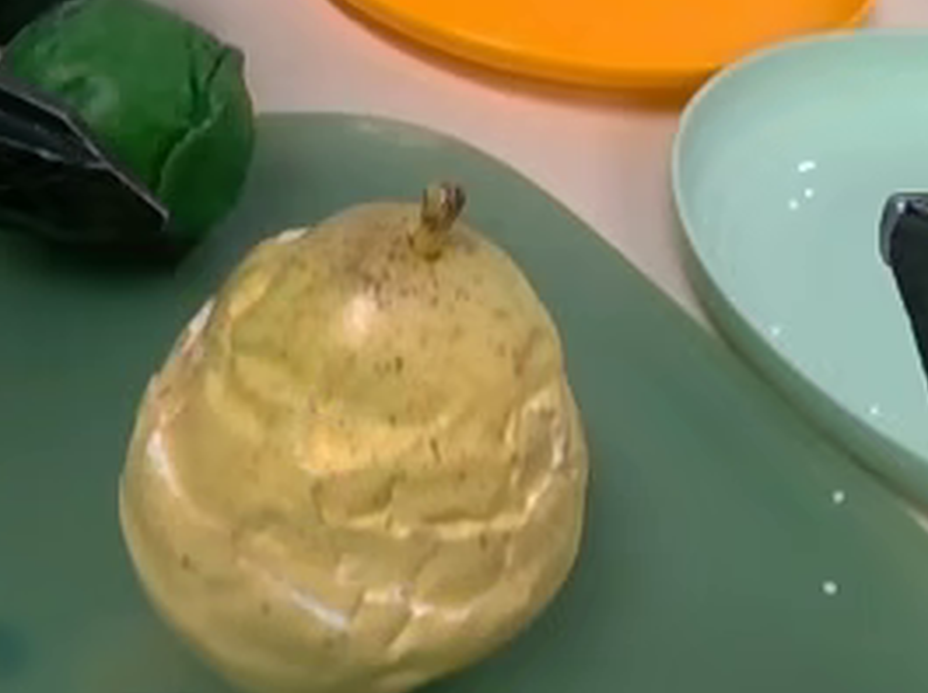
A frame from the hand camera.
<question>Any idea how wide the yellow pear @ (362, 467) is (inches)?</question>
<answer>2.8 inches.</answer>
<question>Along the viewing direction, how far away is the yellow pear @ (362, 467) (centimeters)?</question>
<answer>19.0 centimeters.</answer>
